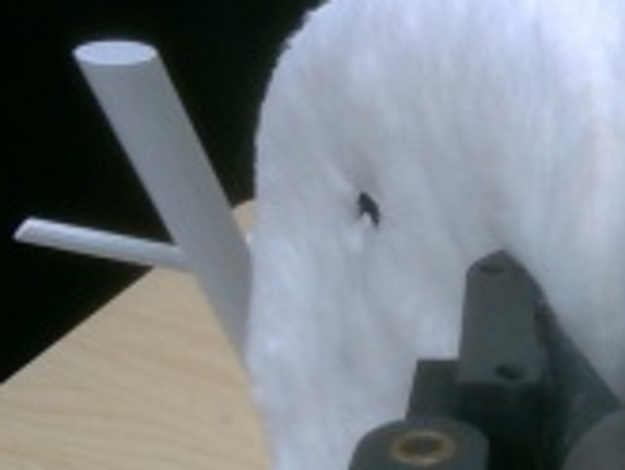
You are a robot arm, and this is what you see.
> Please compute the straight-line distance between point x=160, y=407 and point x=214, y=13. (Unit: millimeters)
Estimated: 847 millimeters.
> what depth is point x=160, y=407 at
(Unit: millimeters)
I'd estimate 534 millimeters.
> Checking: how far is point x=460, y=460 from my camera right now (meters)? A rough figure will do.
Somewhere near 0.06 meters.
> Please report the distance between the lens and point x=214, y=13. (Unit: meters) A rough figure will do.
Maybe 1.27 meters.
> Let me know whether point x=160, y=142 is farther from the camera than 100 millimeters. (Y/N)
Y
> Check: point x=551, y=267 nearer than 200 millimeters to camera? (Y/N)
Y
